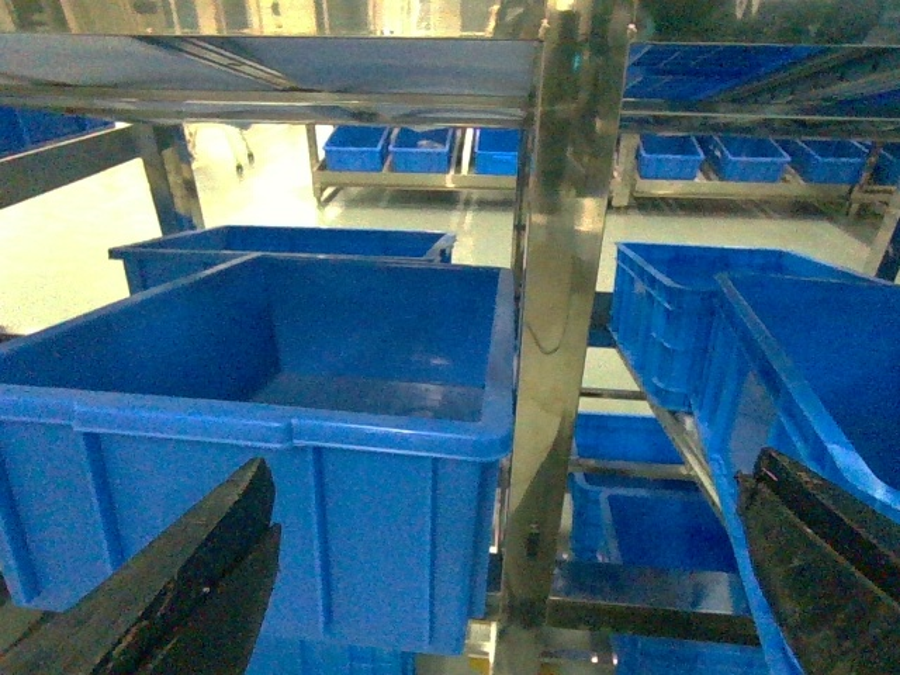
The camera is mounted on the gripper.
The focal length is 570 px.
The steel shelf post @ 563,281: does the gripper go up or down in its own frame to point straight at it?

down

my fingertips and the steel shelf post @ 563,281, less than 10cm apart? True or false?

false

